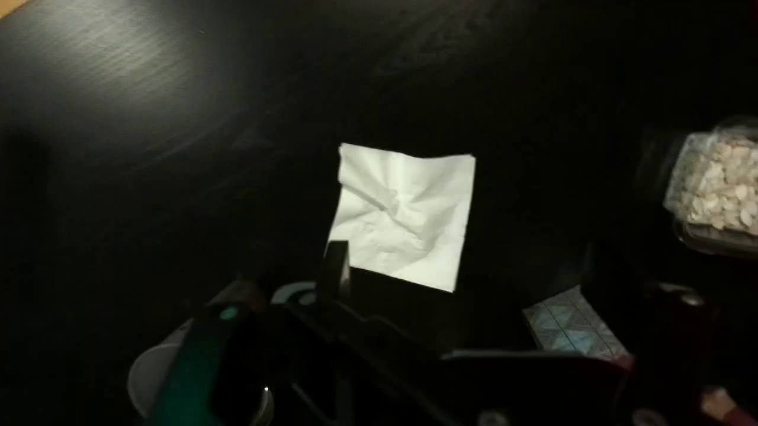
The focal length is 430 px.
**Can the hand, opened 38 cm, get around the white napkin @ [401, 218]? Write 1 for yes and 0 for no.**
1

**So how far away from us is the white napkin @ [401, 218] in this picture in cm? Leave out the unit.**
51.2

